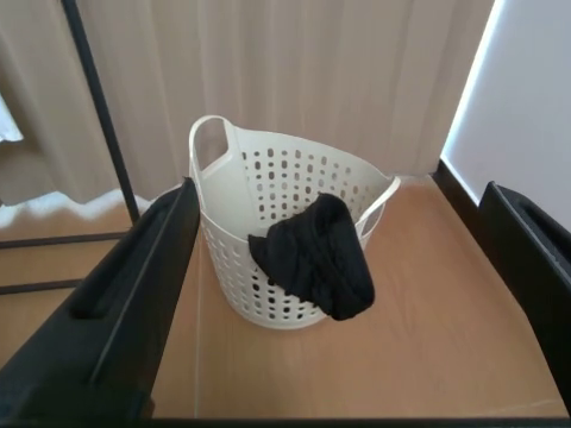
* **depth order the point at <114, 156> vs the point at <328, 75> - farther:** the point at <328, 75>
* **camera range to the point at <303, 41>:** 1039mm
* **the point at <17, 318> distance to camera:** 962mm
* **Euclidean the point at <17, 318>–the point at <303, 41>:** 984mm
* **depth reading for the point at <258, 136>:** 977mm
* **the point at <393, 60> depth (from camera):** 1114mm
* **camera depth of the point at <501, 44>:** 1039mm
